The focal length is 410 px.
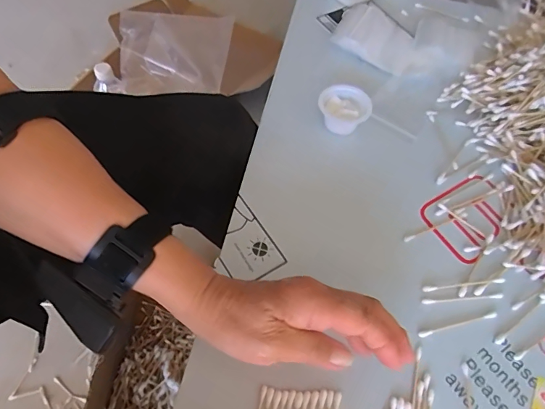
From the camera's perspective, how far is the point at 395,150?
0.438 meters

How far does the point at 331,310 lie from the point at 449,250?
0.579 feet

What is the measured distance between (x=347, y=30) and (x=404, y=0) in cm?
15.1

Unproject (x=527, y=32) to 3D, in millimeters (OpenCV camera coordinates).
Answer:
(306, -205, 505)

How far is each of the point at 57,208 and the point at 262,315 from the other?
144 millimetres

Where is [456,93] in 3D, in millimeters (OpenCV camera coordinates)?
(207, -124, 472)

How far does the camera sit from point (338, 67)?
483 millimetres

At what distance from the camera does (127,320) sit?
73.7cm

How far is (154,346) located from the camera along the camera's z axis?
69.2 centimetres

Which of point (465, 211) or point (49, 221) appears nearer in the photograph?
point (49, 221)

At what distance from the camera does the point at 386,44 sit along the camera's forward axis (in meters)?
0.495

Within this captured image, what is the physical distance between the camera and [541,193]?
38.9 cm

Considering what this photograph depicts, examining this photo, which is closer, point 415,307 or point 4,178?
point 4,178

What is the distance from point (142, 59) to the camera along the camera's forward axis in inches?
40.38

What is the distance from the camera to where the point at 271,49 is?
1.193m

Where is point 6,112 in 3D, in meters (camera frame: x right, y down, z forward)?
(-0.158, -0.054, 0.245)

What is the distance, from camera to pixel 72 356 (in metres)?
0.730

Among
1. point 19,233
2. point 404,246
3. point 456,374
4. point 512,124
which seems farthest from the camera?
point 512,124

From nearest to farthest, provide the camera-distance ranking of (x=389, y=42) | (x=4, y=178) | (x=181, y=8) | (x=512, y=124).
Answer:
(x=4, y=178), (x=512, y=124), (x=389, y=42), (x=181, y=8)

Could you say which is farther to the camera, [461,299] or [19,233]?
[461,299]

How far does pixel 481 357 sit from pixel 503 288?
0.215 ft

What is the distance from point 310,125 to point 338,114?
0.036 m

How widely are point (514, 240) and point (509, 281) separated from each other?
0.042 meters
